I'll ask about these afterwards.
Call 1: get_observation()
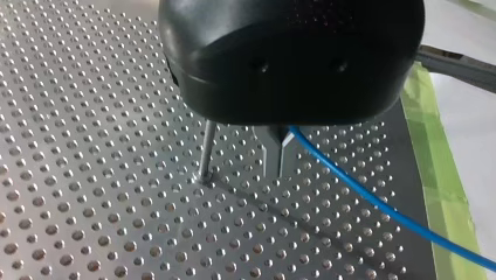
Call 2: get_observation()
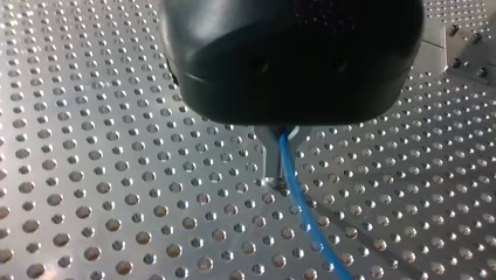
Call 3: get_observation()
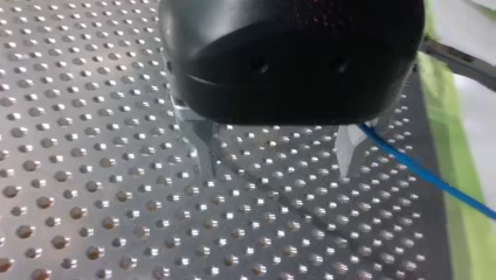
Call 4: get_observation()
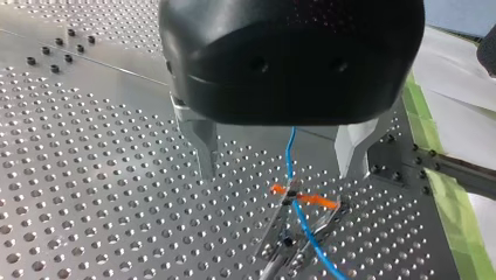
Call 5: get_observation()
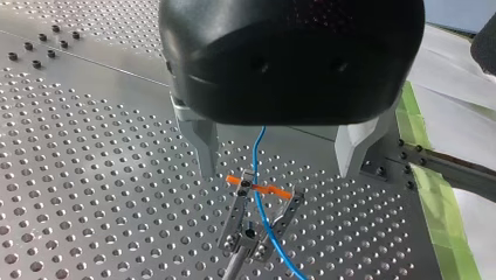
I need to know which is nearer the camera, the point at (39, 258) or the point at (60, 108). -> the point at (39, 258)
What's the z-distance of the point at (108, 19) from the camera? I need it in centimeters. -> around 56.8 centimeters
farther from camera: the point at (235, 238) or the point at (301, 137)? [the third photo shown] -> the point at (301, 137)
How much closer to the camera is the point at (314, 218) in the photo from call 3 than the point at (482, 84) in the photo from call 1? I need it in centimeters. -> 26.6 centimeters
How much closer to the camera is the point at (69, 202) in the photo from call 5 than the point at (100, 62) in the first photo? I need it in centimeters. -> 7.1 centimeters
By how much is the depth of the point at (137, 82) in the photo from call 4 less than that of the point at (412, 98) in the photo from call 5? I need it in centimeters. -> 18.1 centimeters
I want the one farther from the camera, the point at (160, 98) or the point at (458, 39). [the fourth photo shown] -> the point at (458, 39)
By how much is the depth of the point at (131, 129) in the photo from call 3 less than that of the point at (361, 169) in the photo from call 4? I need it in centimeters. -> 20.0 centimeters
